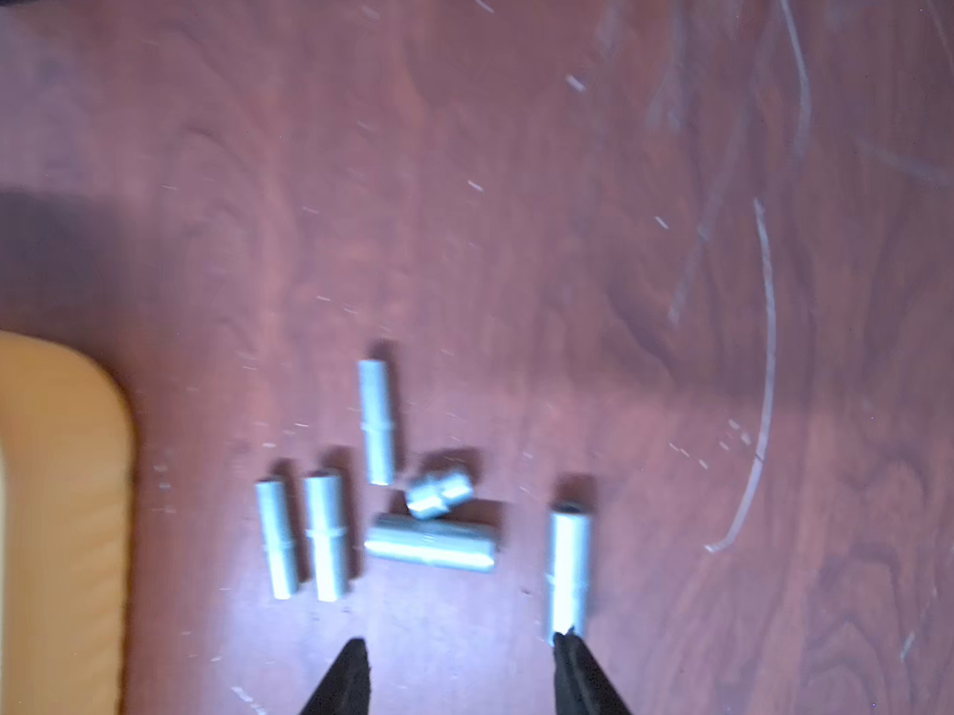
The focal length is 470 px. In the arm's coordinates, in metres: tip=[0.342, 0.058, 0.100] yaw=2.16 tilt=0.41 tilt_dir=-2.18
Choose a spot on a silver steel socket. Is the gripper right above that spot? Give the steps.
Silver steel socket: at (409, 540)
Spot straight below the gripper: (509, 526)
Gap right in the image ≈ -0.036 m
Gap up in the image ≈ -0.004 m
Image right, in the arm's axes = (cos(yaw), sin(yaw)) = (cos(2.16), sin(2.16)) = (-0.556, 0.831)
Image up, in the arm's axes = (-sin(yaw), cos(yaw)) = (-0.831, -0.556)
Move = gap right × image right + gap up × image up = -0.036 × (-0.556, 0.831) + (-0.004) × (-0.831, -0.556) = (0.023, -0.028) m
Goal = tip + move = (0.342, 0.058) + (0.023, -0.028) = (0.365, 0.030) m
Length of the move = √(0.023² + (-0.028)²) = 0.036 m
Lined up (within 0.02 m)? 0.036 ≥ 0.02, so no
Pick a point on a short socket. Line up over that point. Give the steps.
Short socket: at (441, 491)
Spot straight below the gripper: (509, 526)
Gap right in the image ≈ -0.024 m
Gap up in the image ≈ 0.015 m
Image right, in the arm's axes = (cos(yaw), sin(yaw)) = (cos(2.16), sin(2.16)) = (-0.556, 0.831)
Image up, in the arm's axes = (-sin(yaw), cos(yaw)) = (-0.831, -0.556)
Move = gap right × image right + gap up × image up = -0.024 × (-0.556, 0.831) + 0.015 × (-0.831, -0.556) = (0.001, -0.028) m
Goal = tip + move = (0.342, 0.058) + (0.001, -0.028) = (0.343, 0.030) m
Length of the move = √(0.001² + (-0.028)²) = 0.028 m
Lined up before moving (within 0.02 m)? 0.028 ≥ 0.02, so no
